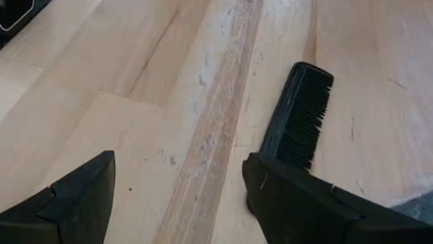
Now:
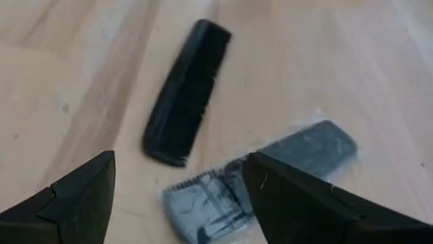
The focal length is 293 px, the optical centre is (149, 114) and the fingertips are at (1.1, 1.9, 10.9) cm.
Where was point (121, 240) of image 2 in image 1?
out of view
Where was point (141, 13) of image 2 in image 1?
[235, 58]
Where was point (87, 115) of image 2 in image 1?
[192, 168]
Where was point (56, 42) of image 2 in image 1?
[158, 91]
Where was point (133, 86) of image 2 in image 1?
[233, 137]
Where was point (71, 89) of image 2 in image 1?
[175, 141]
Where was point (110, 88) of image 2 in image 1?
[211, 139]
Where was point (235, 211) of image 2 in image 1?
out of view
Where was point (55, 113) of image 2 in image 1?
[163, 165]
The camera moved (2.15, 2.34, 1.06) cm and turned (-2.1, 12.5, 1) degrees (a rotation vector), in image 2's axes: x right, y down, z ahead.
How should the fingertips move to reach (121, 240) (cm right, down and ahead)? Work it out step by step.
Same point in image 1: out of view, so can't triangulate
Depth ~ 12.4 cm
Right of the camera = (x - centre x) * depth / focal length = (121 - 149) * 12.4 / 293 = -1.2 cm
Down from the camera = (y - centre y) * depth / focal length = (240 - 114) * 12.4 / 293 = 5.3 cm
Offset = (right, down, depth) - fingertips = (-1.2, 5.3, 12.4) - (1.1, 1.9, 10.9) = (-2.3, 3.4, 1.5) cm
Would closing now pinch that exact spot? no
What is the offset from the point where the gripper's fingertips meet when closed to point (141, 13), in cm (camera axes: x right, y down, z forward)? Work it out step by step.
Same point in image 1: (235, 58)
Lens distortion: small
Corrected for the turn = (235, 58) rotated by (2.1, -12.5, -1) degrees = (168, 48)
Shift in y = 48 - 13 = 35 px
Pixels from centre = 48 - 114 = -66 px
Depth = (focal length * move down - pixels from centre * move ahead) / shift = (293 * 2.34 - (-66) * 1.06) / 35 = (685.62 - (-69.96)) / 35 = 755.58 / 35 = 21.6 cm
Right of the camera = (x - centre x) * depth / focal length = (141 - 149) * 21.6 / 293 = -0.6 cm
Down from the camera = (y - centre y) * depth / focal length = (13 - 114) * 21.6 / 293 = -7.4 cm
Offset = (right, down, depth) - fingertips = (-0.6, -7.4, 21.6) - (1.1, 1.9, 10.9) = (-1.7, -9.3, 10.7) cm
Would closing now pinch that exact spot? no
